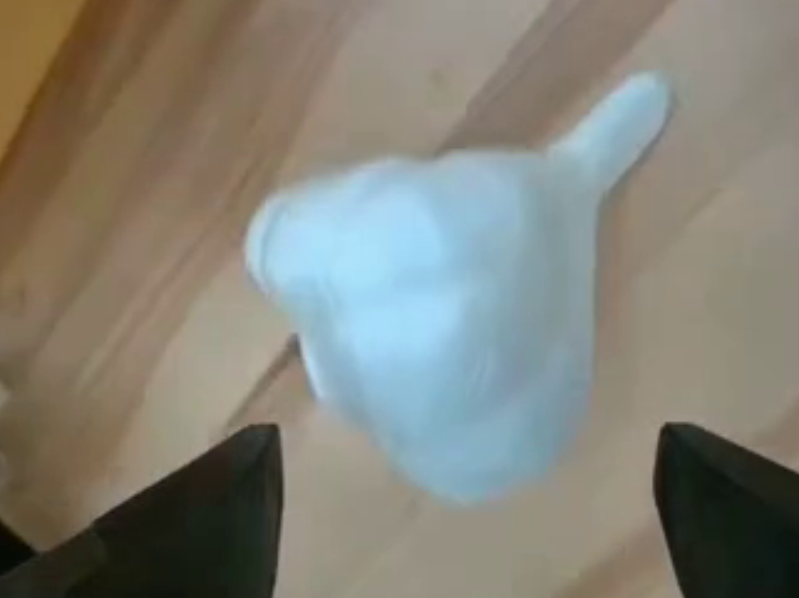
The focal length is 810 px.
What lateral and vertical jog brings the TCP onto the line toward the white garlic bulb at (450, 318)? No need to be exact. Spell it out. zero centimetres left, two centimetres up
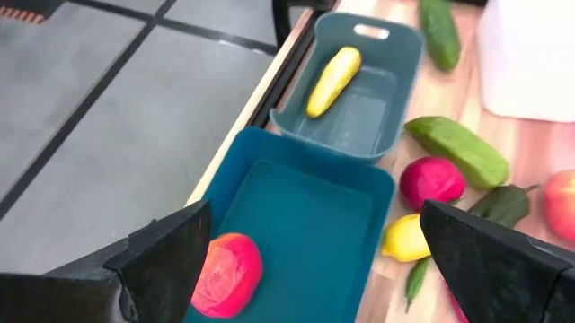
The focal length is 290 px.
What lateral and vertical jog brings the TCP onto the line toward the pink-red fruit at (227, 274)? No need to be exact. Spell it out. seven centimetres left, thirteen centimetres down
